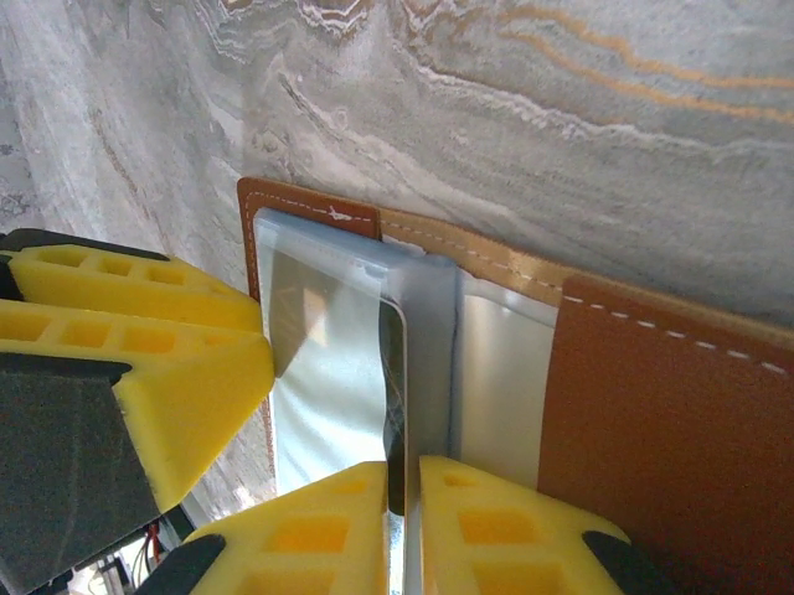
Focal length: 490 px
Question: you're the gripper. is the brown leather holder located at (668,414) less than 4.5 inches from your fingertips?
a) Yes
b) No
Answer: a) Yes

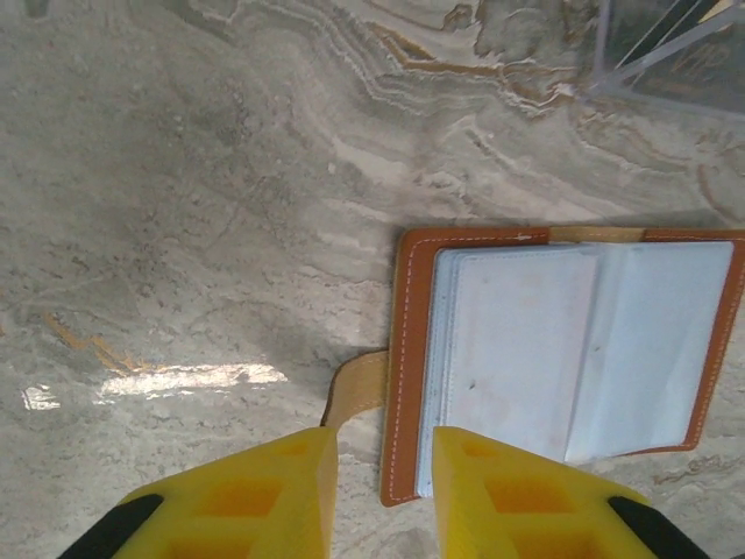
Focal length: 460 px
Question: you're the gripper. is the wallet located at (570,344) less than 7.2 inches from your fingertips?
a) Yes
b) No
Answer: a) Yes

